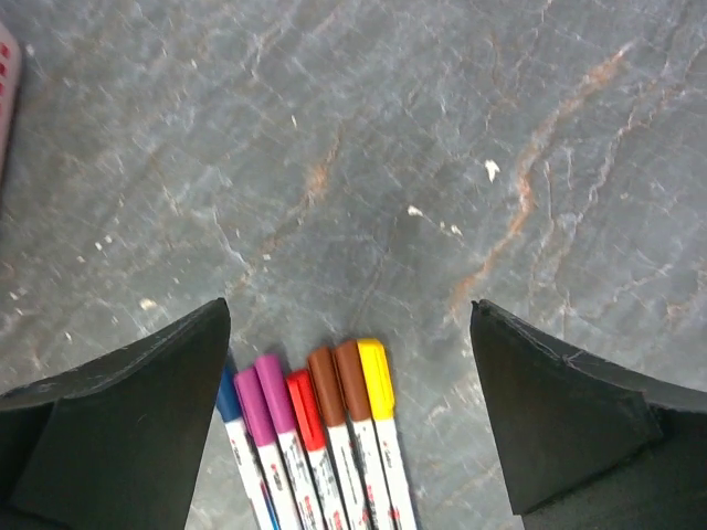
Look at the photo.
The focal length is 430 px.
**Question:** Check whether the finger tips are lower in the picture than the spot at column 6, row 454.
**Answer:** no

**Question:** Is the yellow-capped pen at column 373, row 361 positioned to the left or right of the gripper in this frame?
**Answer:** right

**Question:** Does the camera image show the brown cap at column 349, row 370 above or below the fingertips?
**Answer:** below

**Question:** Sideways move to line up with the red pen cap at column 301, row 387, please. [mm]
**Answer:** left: 25 mm

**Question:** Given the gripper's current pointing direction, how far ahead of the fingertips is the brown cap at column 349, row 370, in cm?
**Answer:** roughly 1.8 cm

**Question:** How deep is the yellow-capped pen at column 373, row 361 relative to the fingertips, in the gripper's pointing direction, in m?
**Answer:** roughly 0.020 m

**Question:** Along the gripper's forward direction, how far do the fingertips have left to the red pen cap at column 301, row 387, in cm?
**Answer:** roughly 1.1 cm

